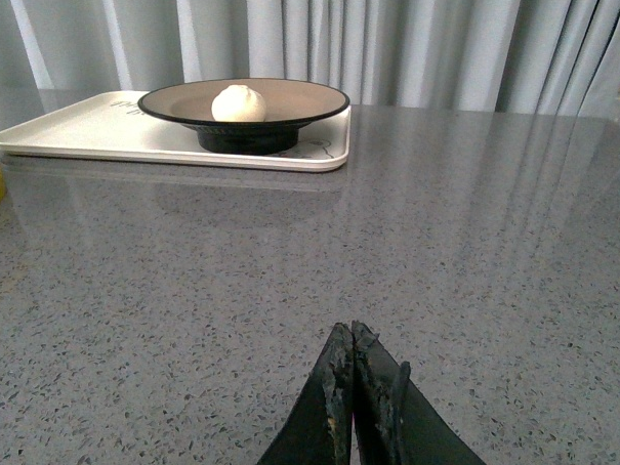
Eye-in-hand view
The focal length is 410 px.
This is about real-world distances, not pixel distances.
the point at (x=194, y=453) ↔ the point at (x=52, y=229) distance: 21.6 cm
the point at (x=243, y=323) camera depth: 20.8 cm
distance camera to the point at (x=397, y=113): 61.8 cm
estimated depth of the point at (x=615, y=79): 59.8 cm
